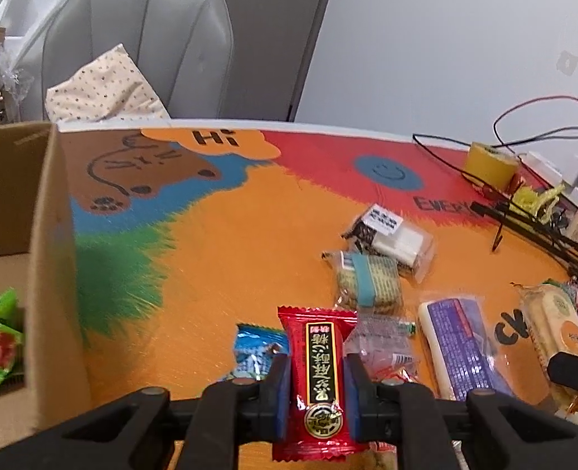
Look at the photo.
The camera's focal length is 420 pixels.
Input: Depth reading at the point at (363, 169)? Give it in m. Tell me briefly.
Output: Maybe 0.510 metres.
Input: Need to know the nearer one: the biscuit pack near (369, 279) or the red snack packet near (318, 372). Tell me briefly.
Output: The red snack packet.
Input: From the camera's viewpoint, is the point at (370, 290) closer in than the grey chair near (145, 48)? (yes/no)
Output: yes
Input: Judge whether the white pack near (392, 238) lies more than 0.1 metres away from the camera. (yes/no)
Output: yes
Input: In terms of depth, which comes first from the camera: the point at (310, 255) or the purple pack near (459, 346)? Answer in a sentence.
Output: The purple pack near (459, 346) is nearer the lens.
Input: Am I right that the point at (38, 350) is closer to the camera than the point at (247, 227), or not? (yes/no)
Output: yes
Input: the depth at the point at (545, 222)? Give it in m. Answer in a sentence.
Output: It's about 0.492 metres away.
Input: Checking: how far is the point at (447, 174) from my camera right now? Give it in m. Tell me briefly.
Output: About 0.574 metres from the camera.
